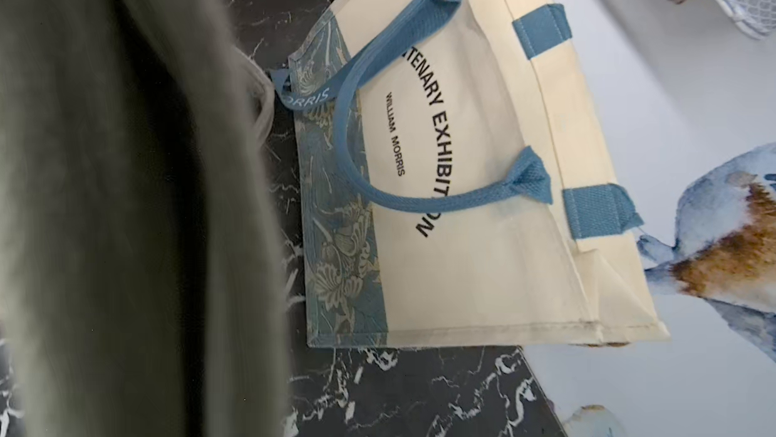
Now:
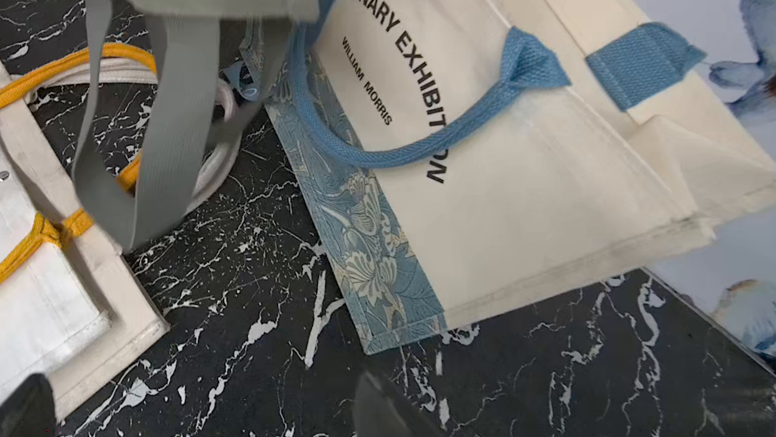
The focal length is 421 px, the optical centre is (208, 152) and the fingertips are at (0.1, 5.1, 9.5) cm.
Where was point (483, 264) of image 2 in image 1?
[433, 306]
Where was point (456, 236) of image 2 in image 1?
[421, 279]
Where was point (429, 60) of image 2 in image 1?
[454, 141]
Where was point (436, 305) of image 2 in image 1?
[383, 325]
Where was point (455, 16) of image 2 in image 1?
[488, 118]
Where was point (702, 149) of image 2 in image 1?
[615, 284]
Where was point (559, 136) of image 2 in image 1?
[528, 235]
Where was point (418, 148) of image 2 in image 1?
[418, 203]
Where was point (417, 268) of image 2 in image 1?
[379, 293]
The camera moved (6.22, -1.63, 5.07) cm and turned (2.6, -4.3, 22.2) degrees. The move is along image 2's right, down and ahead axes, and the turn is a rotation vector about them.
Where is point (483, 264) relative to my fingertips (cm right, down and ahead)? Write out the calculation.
In image 1: (433, 306)
Lens distortion: small, but non-square pixels can throw off triangulation
Depth by eye ≈ 25.2 cm
Right of the camera ≈ 16.5 cm
Down from the camera ≈ 6.2 cm
From the fingertips = (right, down, depth) - fingertips = (16.5, 6.2, 25.2) - (0.1, 5.1, 9.5) = (16.4, 1.1, 15.7) cm
If I closed now, would that point be between the fingertips? no
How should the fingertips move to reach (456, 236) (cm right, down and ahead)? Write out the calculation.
In image 1: (421, 279)
Lens distortion: small, but non-square pixels can throw off triangulation
Depth by eye ≈ 26.8 cm
Right of the camera ≈ 15.8 cm
Down from the camera ≈ 5.0 cm
From the fingertips = (right, down, depth) - fingertips = (15.8, 5.0, 26.8) - (0.1, 5.1, 9.5) = (15.7, -0.1, 17.3) cm
If I closed now, would that point be between the fingertips? no
